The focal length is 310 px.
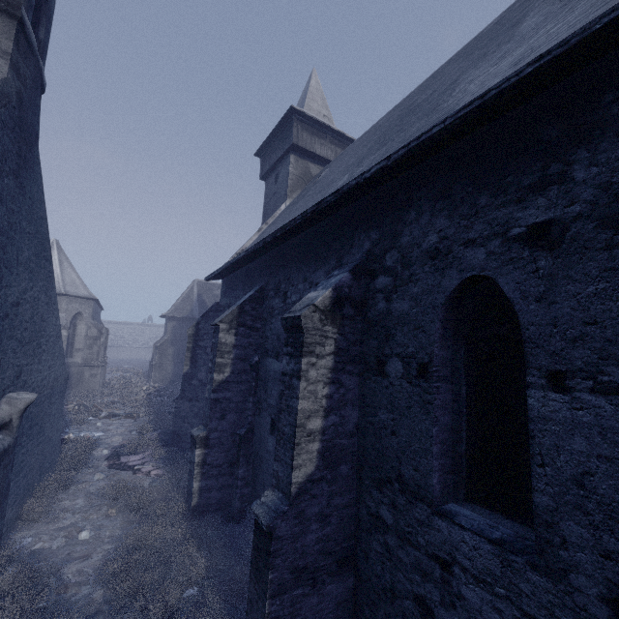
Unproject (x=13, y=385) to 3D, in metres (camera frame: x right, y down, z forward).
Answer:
(-6.07, 1.55, 6.34)

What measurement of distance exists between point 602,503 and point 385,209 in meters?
4.11

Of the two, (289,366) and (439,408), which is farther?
(289,366)

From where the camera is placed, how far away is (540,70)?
2773 mm

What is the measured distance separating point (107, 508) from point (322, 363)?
7.88 m

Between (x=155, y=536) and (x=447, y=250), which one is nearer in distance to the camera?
(x=447, y=250)

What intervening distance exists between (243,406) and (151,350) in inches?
3038

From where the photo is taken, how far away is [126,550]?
20.8 feet

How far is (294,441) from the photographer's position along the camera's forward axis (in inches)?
171

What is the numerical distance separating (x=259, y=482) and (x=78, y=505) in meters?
5.05

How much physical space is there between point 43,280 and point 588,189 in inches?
393

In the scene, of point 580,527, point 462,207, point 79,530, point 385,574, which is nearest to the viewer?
point 580,527

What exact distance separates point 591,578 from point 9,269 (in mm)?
8763

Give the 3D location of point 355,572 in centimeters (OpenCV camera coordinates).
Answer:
(68, 388, 458)

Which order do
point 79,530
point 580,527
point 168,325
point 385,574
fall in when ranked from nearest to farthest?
point 580,527
point 385,574
point 79,530
point 168,325

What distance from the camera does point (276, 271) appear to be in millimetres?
8320

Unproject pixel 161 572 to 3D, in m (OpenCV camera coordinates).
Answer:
(-2.73, 4.82, 5.68)

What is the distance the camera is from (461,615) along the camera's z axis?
10.5ft

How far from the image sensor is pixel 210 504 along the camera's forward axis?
7.68 m

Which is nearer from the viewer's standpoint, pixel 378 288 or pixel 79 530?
pixel 378 288

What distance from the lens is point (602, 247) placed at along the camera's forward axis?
101 inches

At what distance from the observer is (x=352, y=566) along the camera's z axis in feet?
15.2

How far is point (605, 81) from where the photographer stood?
2.68 metres
